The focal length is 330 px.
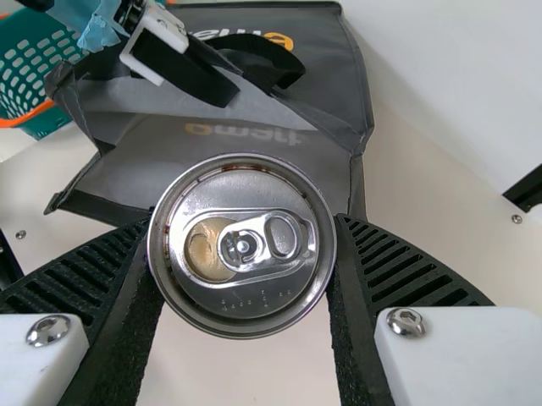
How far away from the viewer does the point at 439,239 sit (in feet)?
1.51

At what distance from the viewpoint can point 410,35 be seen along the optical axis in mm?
445

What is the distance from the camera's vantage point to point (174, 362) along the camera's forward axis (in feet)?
1.33

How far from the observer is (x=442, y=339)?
0.06 meters

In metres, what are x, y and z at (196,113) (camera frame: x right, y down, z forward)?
(-0.069, -0.082, 0.308)

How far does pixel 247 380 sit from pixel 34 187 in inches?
17.19

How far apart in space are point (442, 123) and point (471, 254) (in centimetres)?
19.5

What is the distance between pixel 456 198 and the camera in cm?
48.8

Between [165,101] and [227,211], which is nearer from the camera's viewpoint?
[227,211]

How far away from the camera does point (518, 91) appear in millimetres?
381

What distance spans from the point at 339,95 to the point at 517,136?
0.897 feet

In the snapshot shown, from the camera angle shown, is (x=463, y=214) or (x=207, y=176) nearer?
(x=207, y=176)

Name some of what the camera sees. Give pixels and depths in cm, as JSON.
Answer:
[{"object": "teal basket", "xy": [30, 72], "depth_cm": 64.2}]

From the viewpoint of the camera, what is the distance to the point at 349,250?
0.10 meters

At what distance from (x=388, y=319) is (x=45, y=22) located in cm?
77.6

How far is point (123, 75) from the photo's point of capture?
0.870 ft

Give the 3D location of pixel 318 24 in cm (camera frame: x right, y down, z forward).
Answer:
(5.8, -22.0, 40.9)

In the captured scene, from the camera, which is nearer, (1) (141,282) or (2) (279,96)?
(1) (141,282)
